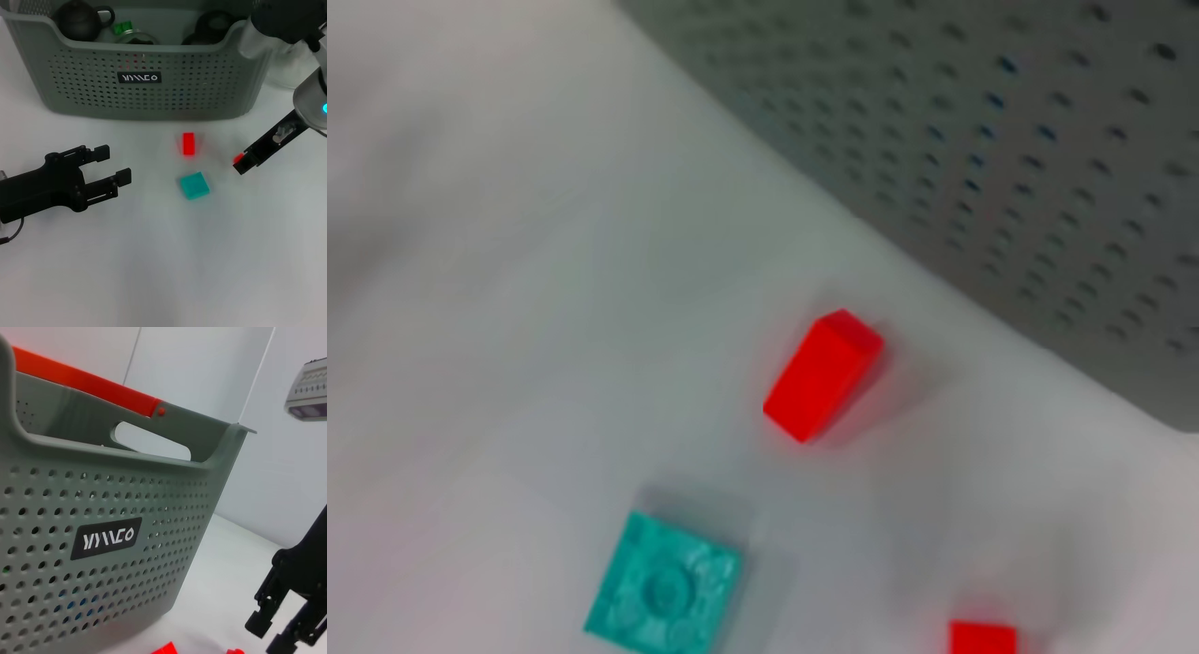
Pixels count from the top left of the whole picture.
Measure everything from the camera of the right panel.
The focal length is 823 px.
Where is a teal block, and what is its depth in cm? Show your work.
Position in the image: (664, 590)
Edge pixels: (607, 568), (728, 617)
Size in the image = √((728 - 607)² + (617 - 568)²) = 131 px
Actual size ≈ 3.4 cm
Depth = focal length · actual size / size in the image = 823 · 3.4 / 131 = 21.4 cm
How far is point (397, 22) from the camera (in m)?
0.28
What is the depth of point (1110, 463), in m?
0.22
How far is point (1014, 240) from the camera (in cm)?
17.0
